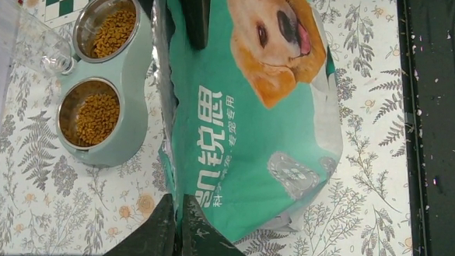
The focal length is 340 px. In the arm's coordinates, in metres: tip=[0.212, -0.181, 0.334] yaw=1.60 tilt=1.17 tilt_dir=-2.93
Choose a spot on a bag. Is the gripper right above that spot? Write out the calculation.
Bag: at (257, 142)
Where the gripper would land: (281, 234)
Error right in the picture: about 0.023 m (as if seen from straight overhead; perspective puts the point's pixel left of the landing spot)
Error up in the picture: about 0.045 m
Picture right, in the arm's axes = (cos(yaw), sin(yaw)) = (cos(1.60), sin(1.60)) = (-0.029, 1.000)
Picture up, in the arm's axes = (-sin(yaw), cos(yaw)) = (-1.000, -0.029)
Move = error right * picture right + error up * picture up = 0.023 * (-0.029, 1.000) + 0.045 * (-1.000, -0.029) = (-0.046, 0.022) m
New position = tip + move = (0.212, -0.181) + (-0.046, 0.022) = (0.166, -0.159) m
Length of the move = sqrt((-0.046)^2 + 0.022^2) = 0.051 m
Lined up (within 0.02 m)? 0.051 >= 0.02, so no
